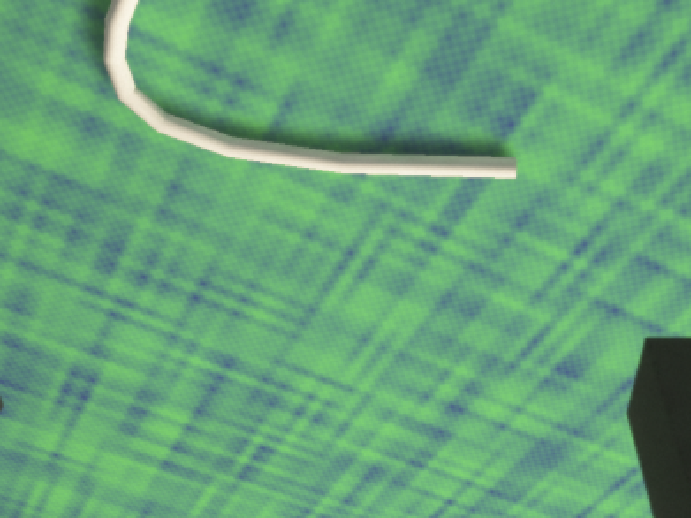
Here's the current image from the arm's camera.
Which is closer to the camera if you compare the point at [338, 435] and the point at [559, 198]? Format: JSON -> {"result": "point at [559, 198]"}
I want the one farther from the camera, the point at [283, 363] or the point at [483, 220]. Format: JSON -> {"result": "point at [283, 363]"}
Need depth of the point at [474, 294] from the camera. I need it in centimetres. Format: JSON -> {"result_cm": 23.8}
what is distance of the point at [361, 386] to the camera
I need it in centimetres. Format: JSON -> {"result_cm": 26.4}
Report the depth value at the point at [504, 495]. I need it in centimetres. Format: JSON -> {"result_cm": 29.2}
